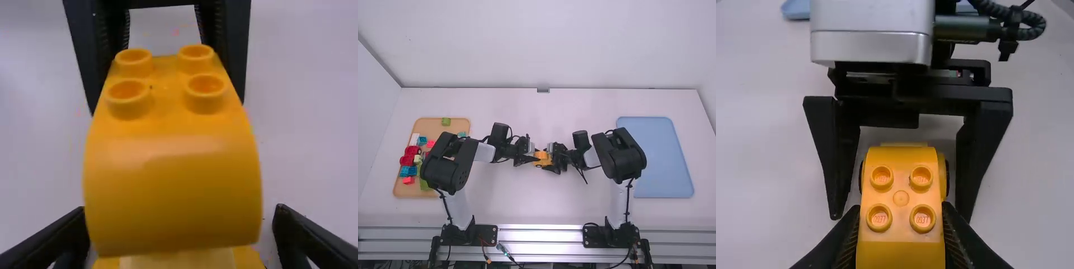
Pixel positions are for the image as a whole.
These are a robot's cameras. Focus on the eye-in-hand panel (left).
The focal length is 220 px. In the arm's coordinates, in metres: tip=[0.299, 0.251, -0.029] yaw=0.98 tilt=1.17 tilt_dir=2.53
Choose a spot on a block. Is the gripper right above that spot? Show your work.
Block: at (173, 190)
Where the gripper would land: (181, 217)
Error right in the image ≈ -0.003 m
Error up in the image ≈ -0.017 m, ignoring height (the point only appears above the landing spot because of the viewpoint)
Image right, in the arm's axes = (cos(yaw), sin(yaw)) = (cos(0.98), sin(0.98)) = (0.557, 0.830)
Image up, in the arm's axes = (-sin(yaw), cos(yaw)) = (-0.830, 0.557)
Move = error right * image right + error up * image up = -0.003 * (0.557, 0.830) + (-0.017) * (-0.830, 0.557) = (0.012, -0.012) m
Goal = tip + move = (0.299, 0.251) + (0.012, -0.012) = (0.311, 0.239) m
Distance to move = sqrt(0.012^2 + (-0.012)^2) = 0.017 m
Lined up (within 0.02 m)? 0.017 < 0.02, so yes
